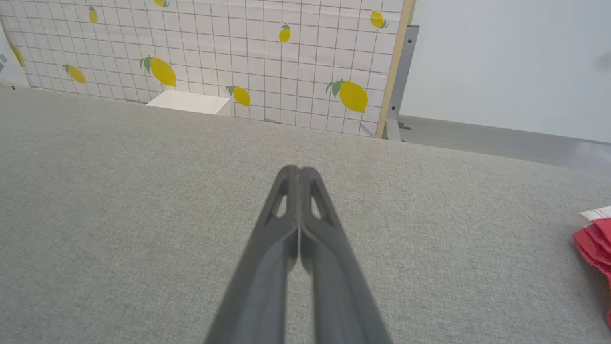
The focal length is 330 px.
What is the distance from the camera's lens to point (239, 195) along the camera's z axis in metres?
0.330

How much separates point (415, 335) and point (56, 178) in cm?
35.8

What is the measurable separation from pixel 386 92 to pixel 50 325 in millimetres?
843

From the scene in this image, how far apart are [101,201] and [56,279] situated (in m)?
0.084

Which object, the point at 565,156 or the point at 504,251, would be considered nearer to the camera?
the point at 504,251

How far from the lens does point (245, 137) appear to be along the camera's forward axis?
42.6cm

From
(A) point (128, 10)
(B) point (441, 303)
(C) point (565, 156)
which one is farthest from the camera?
(C) point (565, 156)

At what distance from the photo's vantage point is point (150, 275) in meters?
0.253

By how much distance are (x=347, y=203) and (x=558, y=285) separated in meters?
0.179

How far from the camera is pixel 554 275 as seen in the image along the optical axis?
28.2 cm

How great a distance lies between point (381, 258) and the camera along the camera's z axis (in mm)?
283

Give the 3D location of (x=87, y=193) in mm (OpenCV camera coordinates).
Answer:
(-213, 21, 315)

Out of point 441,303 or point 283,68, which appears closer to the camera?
point 441,303

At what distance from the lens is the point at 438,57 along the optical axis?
992 mm

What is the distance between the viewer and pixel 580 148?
3.560ft

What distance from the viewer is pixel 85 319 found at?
0.736ft

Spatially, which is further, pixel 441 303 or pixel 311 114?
pixel 311 114

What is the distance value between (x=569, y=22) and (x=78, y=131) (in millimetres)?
1167

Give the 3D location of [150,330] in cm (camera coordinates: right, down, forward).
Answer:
(-10.3, 10.6, 22.3)

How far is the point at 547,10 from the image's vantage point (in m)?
0.870

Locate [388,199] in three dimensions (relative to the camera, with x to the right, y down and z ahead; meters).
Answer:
(0.085, 0.027, 0.343)

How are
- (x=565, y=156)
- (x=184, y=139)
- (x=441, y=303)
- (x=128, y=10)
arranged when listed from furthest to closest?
1. (x=565, y=156)
2. (x=128, y=10)
3. (x=184, y=139)
4. (x=441, y=303)

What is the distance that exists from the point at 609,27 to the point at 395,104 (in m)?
0.584
